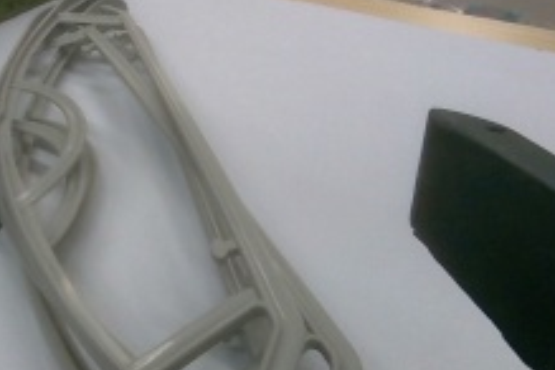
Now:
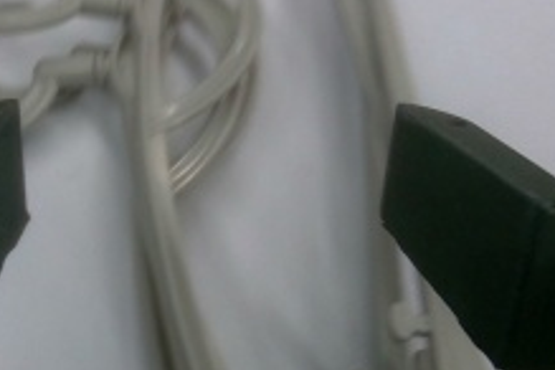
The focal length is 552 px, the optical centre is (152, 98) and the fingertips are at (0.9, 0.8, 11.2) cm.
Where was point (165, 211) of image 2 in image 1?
[48, 257]
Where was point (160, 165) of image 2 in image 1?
[35, 229]
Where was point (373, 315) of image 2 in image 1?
[224, 283]
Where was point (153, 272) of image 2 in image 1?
[47, 300]
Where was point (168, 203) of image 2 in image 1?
[48, 251]
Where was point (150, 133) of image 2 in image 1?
[21, 211]
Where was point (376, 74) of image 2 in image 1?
[181, 143]
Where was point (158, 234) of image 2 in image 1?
[45, 273]
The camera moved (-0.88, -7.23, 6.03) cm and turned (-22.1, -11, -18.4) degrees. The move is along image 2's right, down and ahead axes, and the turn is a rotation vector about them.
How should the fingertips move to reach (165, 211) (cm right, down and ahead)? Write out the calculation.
Match in image 1: (48, 257)
Lens distortion: small
Without the rotation = (48, 257) rotated by (22.1, 11, 18.4) degrees = (147, 19)
Disparity in y = 19 - 211 = -192 px
Pixels from centre = 19 - 98 = -79 px
Depth = (focal length · move down - pixels from centre · move ahead) / disparity = (552 · (-7.23) - (-79) · 6.03) / (-192) = (-3990.96 - (-476.37)) / (-192) = -3514.59 / (-192) = 18.3 cm
Right of the camera = (x - centre x) · depth / focal length = (165 - 152) · 18.3 / 552 = 0.4 cm
Down from the camera = (y - centre y) · depth / focal length = (211 - 98) · 18.3 / 552 = 3.7 cm
From the fingertips = (right, down, depth) - fingertips = (0.4, 3.7, 18.3) - (0.9, 0.8, 11.2) = (-0.5, 2.9, 7.1) cm
Is that point where the fingertips would close? no
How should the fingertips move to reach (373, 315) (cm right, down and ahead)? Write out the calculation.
Match in image 1: (224, 283)
Lens distortion: small
Without the rotation = (224, 283) rotated by (22.1, 11, 18.4) degrees = (300, 99)
Disparity in y = 99 - 315 = -216 px
Pixels from centre = 99 - 98 = 1 px
Depth = (focal length · move down - pixels from centre · move ahead) / disparity = (552 · (-7.23) - 1 · 6.03) / (-216) = (-3990.96 - 6.03) / (-216) = -3996.99 / (-216) = 18.5 cm
Right of the camera = (x - centre x) · depth / focal length = (373 - 152) · 18.5 / 552 = 7.4 cm
Down from the camera = (y - centre y) · depth / focal length = (315 - 98) · 18.5 / 552 = 7.3 cm
From the fingertips = (right, down, depth) - fingertips = (7.4, 7.3, 18.5) - (0.9, 0.8, 11.2) = (6.5, 6.5, 7.3) cm
Is that point where the fingertips would close? no
